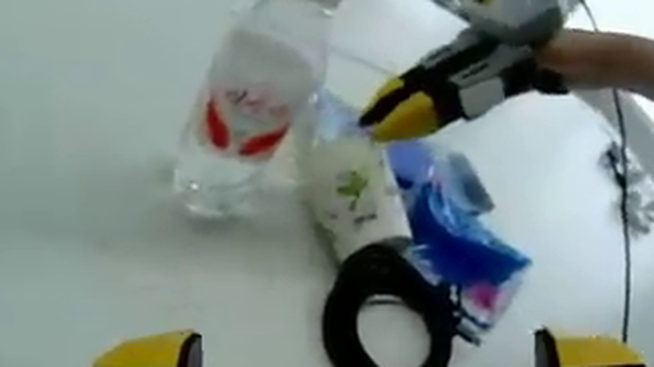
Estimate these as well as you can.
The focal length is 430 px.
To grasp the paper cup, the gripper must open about 62 millimeters.
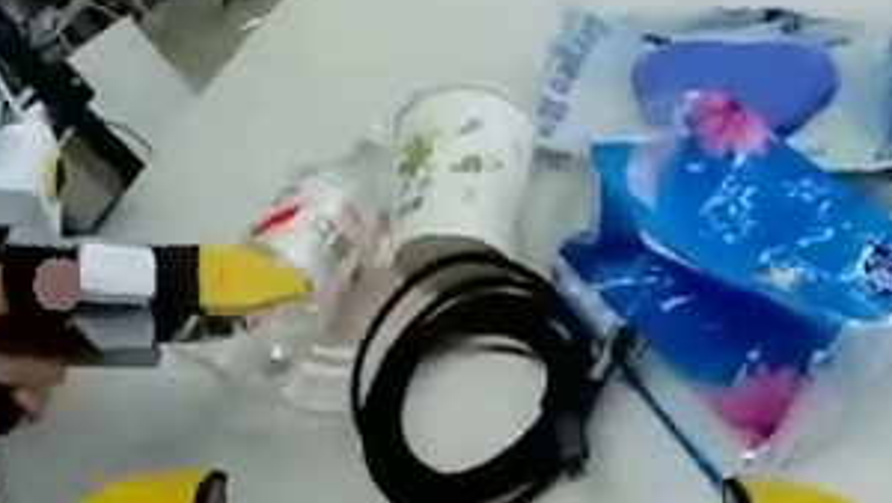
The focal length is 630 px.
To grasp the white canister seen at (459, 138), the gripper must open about 57 millimeters.
